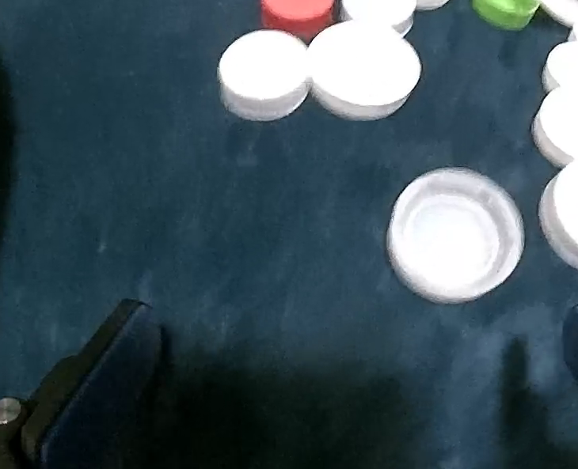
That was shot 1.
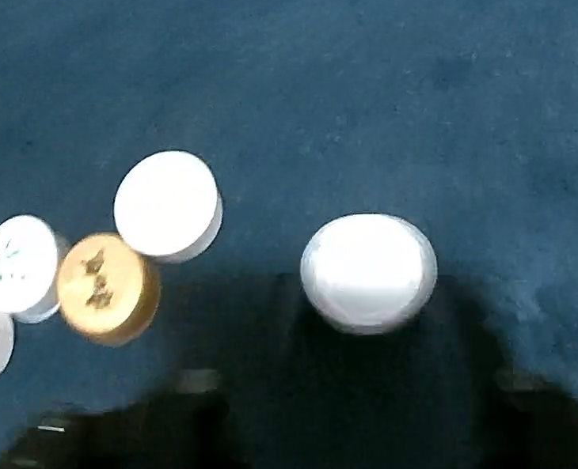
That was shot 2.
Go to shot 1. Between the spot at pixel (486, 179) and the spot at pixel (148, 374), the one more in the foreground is the spot at pixel (148, 374).
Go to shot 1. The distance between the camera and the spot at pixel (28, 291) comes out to 14cm.
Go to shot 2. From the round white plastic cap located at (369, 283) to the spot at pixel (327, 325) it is 2cm.
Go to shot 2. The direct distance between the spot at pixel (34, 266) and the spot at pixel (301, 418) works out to 9cm.
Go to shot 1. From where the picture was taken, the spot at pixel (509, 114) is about 16cm away.
